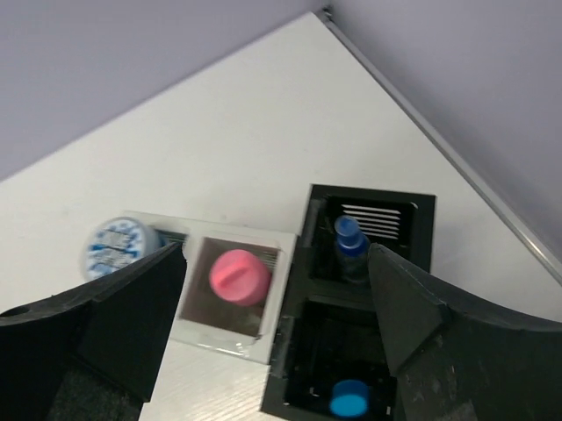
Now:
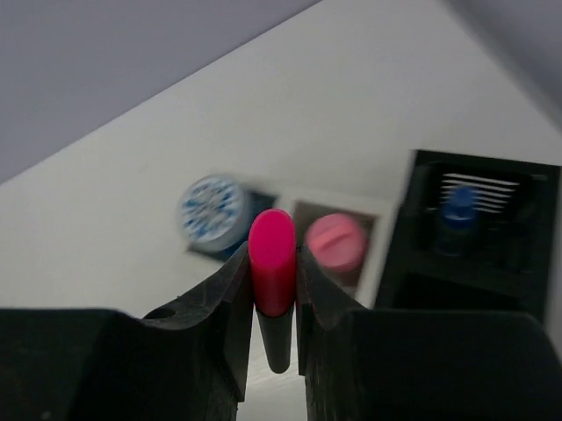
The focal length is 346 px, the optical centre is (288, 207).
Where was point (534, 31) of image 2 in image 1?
[421, 78]
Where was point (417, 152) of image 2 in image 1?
[312, 186]
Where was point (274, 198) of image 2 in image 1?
[183, 237]
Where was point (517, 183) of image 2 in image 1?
[398, 211]
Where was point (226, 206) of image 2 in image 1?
[131, 247]
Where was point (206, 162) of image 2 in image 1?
[131, 203]
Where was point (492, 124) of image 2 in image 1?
[393, 159]
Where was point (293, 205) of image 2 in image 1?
[201, 243]
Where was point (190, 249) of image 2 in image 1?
hidden
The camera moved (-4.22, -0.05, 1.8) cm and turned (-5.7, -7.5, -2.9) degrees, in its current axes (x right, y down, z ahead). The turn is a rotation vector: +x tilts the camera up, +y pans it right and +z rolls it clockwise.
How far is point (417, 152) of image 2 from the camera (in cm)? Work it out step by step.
In image 1: (312, 186)
Lens distortion: small
Without the rotation = (312, 186) rotated by (5.7, 7.5, 2.9) degrees = (361, 153)
Disparity in x = 361 − 417 = -56 px
Pixels from centre = 361 − 288 = 73 px
Depth = (focal length × move right − pixels from centre × move ahead) ÷ disparity = (346 × (-4.22) − 73 × 1.8) ÷ (-56) = (-1460.12 − 131.4) ÷ (-56) = -1591.52 ÷ (-56) = 28.4 cm
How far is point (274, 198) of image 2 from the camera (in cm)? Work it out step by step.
In image 1: (183, 237)
Lens distortion: small
Without the rotation = (183, 237) rotated by (5.7, 7.5, 2.9) degrees = (231, 198)
Disparity in x = 231 − 274 = -43 px
Pixels from centre = 231 − 288 = -57 px
Depth = (focal length × move right − pixels from centre × move ahead) ÷ disparity = (346 × (-4.22) − (-57) × 1.8) ÷ (-43) = (-1460.12 − (-102.6)) ÷ (-43) = -1357.52 ÷ (-43) = 31.6 cm
